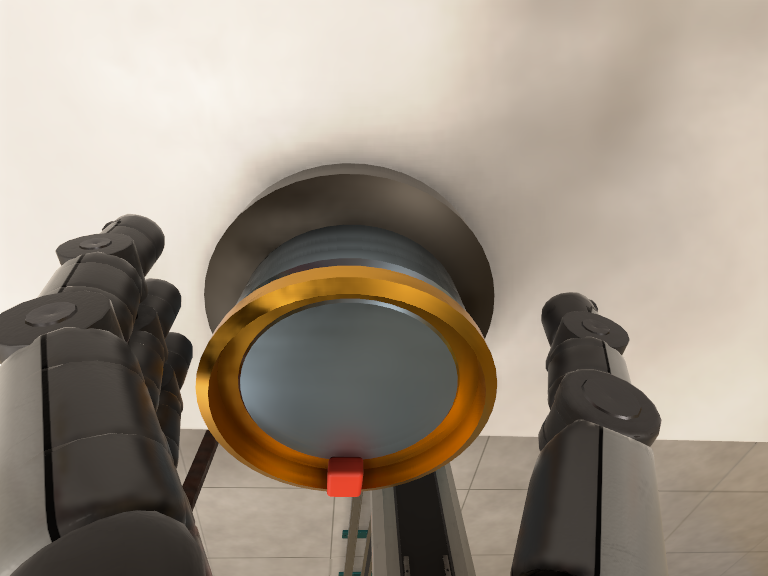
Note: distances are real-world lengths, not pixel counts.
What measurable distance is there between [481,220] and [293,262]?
0.352 feet

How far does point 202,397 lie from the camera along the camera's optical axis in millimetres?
136

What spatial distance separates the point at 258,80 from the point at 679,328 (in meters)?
0.287

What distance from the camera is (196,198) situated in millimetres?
181

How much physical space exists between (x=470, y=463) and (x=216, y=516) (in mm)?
1192

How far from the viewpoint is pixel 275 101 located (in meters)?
0.162

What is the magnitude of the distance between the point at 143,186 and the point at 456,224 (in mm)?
151

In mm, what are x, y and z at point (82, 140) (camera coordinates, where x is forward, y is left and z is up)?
(165, 136, 67)

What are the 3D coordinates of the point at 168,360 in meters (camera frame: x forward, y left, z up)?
(0.125, 0.074, -0.025)

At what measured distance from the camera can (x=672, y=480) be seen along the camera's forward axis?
5.750 ft

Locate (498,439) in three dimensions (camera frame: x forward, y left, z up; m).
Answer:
(1.523, -0.477, -0.631)

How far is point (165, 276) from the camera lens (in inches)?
7.93

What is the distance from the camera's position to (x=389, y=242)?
15.1 centimetres

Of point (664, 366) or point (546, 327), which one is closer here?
point (546, 327)

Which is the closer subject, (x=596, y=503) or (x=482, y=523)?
(x=596, y=503)

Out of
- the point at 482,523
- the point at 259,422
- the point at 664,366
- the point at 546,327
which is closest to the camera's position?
the point at 546,327

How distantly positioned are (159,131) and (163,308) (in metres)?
0.096

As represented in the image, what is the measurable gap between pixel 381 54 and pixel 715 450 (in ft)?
7.454

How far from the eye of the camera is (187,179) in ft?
0.578

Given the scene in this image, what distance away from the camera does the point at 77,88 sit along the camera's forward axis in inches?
6.10

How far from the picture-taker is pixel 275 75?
6.17 inches

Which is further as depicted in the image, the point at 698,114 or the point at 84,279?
the point at 698,114

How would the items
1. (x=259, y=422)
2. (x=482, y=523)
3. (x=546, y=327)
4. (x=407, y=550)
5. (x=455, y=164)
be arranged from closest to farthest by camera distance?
(x=546, y=327)
(x=259, y=422)
(x=455, y=164)
(x=407, y=550)
(x=482, y=523)
